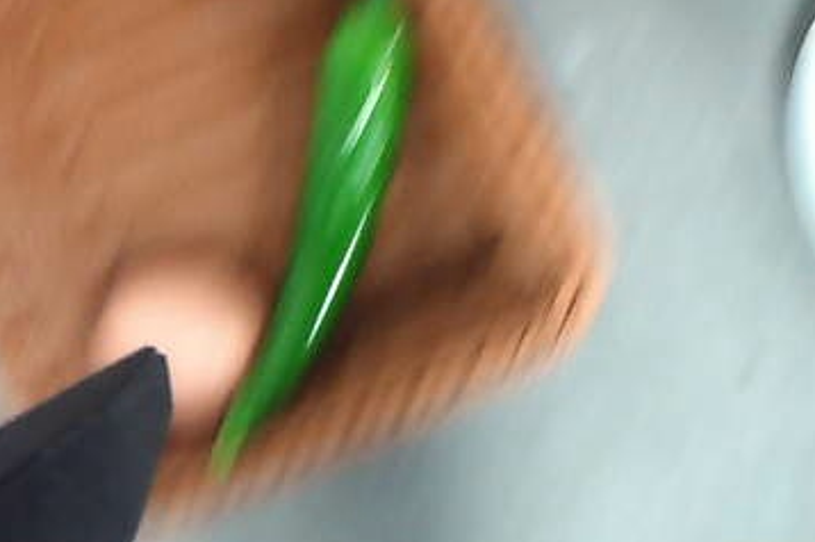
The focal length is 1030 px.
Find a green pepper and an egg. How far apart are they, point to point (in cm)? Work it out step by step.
Green pepper: pixel (365, 85), depth ≈ 35.5 cm
Egg: pixel (192, 304), depth ≈ 35.1 cm
Difference across the image ≈ 9.4 cm
Depth difference = 35.5 − 35.1 = 0.4 cm
Distance = √(difference across the image² + depth difference²) = √(9.4² + 0.4²) = 9.4 cm
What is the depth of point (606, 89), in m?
0.397
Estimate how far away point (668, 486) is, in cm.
38.7
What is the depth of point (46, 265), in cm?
35.9
